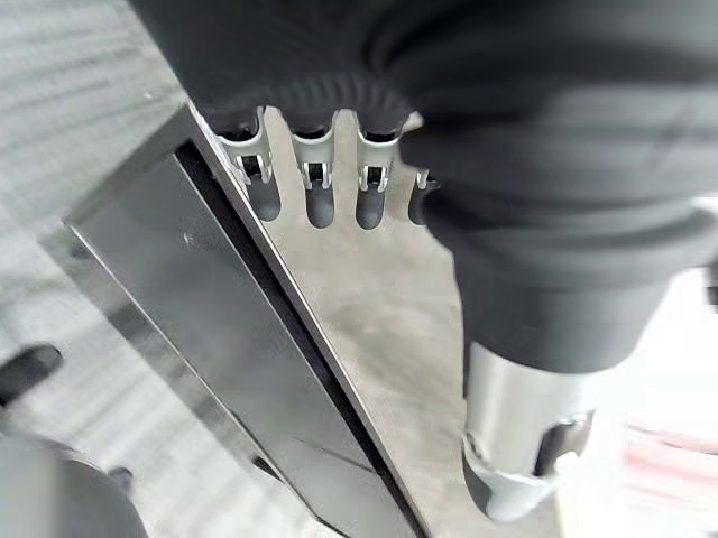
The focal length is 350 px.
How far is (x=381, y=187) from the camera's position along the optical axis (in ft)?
0.503

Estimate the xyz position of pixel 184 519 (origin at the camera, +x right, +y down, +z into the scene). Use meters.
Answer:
(-0.400, 0.506, 0.775)

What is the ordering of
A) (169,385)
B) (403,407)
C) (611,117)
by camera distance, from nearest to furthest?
(611,117), (403,407), (169,385)

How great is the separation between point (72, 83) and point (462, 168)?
84.6 cm

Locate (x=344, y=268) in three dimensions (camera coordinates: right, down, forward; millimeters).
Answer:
(-18, -16, 284)

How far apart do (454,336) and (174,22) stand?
239 mm

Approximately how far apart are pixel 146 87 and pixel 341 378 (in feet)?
2.383

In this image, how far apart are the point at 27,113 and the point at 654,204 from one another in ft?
2.774

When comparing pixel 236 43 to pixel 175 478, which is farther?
pixel 175 478

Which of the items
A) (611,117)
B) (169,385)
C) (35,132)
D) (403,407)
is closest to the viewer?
(611,117)

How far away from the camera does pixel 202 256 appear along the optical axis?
38.7cm

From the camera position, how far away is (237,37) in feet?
0.210

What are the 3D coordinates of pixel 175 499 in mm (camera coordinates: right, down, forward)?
(-411, 453, 760)

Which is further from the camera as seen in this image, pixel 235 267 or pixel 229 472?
pixel 229 472

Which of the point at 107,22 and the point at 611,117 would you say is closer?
the point at 611,117

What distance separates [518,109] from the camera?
0.049 m

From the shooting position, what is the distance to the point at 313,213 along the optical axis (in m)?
0.179

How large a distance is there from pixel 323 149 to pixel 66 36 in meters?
0.789

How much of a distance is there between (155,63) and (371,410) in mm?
814

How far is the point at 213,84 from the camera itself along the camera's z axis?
0.079 meters

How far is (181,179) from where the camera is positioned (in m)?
0.324

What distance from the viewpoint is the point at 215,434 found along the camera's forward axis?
0.833 meters

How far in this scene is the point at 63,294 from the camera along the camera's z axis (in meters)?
0.623
